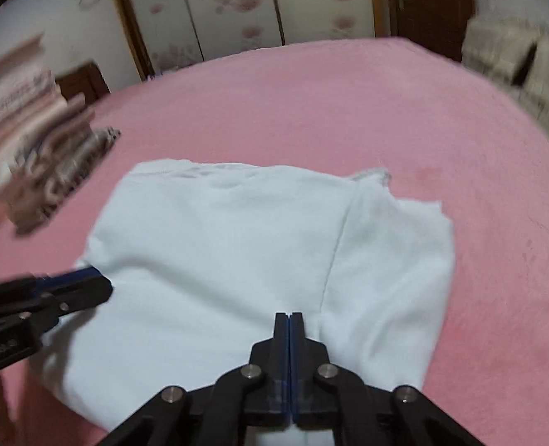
Of the surface at x=349, y=336 and the surface at x=493, y=243, the shallower in depth is the surface at x=349, y=336.
From the camera's viewpoint, the closer of the surface at x=269, y=295 and the surface at x=449, y=190 is the surface at x=269, y=295.
The Euclidean distance from the surface at x=449, y=190 to the surface at x=269, y=295 measures 6.0in.
Of the pair the surface at x=203, y=313 and the surface at x=422, y=395, the one farther out is the surface at x=203, y=313.
The surface at x=72, y=239 is at a depth of 9.5in.
